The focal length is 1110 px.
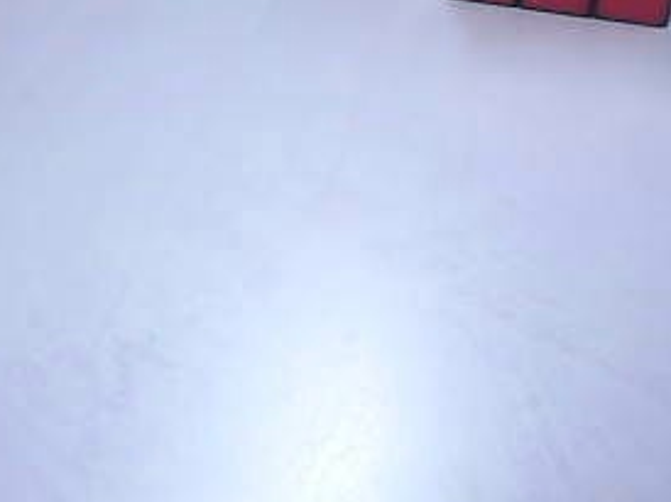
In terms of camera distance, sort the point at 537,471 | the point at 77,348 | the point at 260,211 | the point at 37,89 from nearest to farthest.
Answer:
the point at 537,471 < the point at 77,348 < the point at 260,211 < the point at 37,89

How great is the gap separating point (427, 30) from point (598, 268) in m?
0.086

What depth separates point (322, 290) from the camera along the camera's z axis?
229 millimetres

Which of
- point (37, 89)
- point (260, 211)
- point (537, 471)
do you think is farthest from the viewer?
point (37, 89)

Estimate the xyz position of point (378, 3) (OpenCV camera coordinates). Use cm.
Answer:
(1.1, -6.5, 29.1)

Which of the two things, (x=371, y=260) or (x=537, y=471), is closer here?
(x=537, y=471)

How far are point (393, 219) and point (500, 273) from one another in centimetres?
2.7

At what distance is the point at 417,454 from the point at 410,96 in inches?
3.85

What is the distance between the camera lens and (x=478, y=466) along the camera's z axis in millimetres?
201

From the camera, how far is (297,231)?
24.0 centimetres

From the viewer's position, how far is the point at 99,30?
0.287 meters

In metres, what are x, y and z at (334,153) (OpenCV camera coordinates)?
(0.000, -0.023, 0.255)

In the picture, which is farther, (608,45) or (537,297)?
(608,45)

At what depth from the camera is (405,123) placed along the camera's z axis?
0.856 feet

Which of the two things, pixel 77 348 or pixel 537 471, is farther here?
pixel 77 348

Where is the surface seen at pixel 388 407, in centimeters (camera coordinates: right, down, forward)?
(1.0, 2.9, 21.0)

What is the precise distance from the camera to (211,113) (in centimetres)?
26.5

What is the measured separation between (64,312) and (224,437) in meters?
0.045

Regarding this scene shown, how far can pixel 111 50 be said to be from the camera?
282mm

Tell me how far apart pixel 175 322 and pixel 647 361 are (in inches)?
3.66

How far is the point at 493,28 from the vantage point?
0.284m

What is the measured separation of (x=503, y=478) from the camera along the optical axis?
0.199 m
